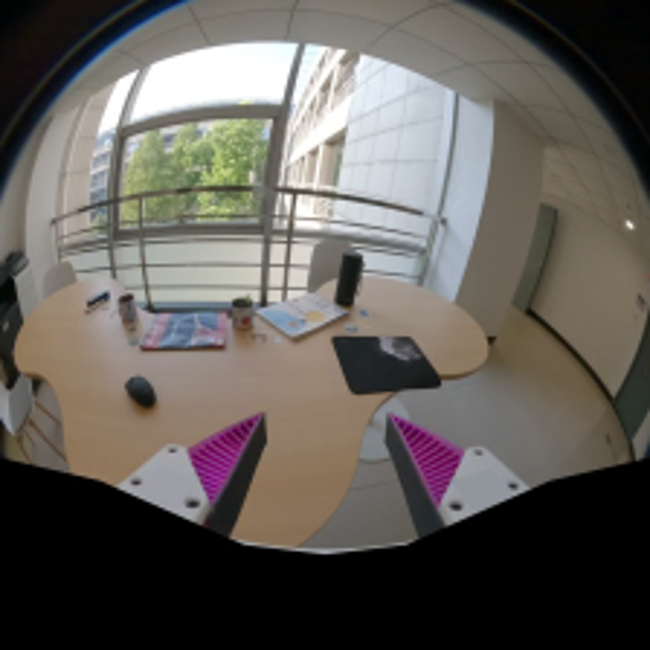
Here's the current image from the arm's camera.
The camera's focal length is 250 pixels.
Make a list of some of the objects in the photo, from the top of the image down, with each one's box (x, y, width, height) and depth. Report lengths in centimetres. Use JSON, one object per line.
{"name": "white chair", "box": [308, 241, 46, 52], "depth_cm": 166.5}
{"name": "black cylindrical speaker", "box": [334, 252, 29, 56], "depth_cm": 92.9}
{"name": "mug", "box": [119, 293, 20, 35], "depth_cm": 66.9}
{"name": "white open magazine", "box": [255, 293, 93, 47], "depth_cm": 88.9}
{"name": "mug", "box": [232, 299, 23, 32], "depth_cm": 73.2}
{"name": "pink and blue magazine", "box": [139, 313, 87, 38], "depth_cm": 69.4}
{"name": "black mouse pad", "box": [334, 337, 107, 58], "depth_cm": 71.9}
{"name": "black computer mouse", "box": [125, 374, 32, 32], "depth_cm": 44.7}
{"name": "white chair", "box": [360, 395, 49, 66], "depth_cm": 130.4}

